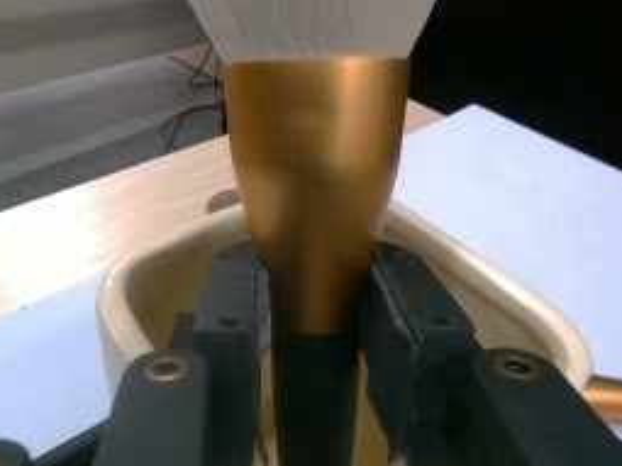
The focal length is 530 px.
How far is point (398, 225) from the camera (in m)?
0.133
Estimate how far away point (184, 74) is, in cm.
202.2
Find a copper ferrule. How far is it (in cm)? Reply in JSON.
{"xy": [315, 111], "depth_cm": 7.1}
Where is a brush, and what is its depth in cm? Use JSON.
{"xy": [313, 23], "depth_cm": 6.8}
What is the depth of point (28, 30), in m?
1.258
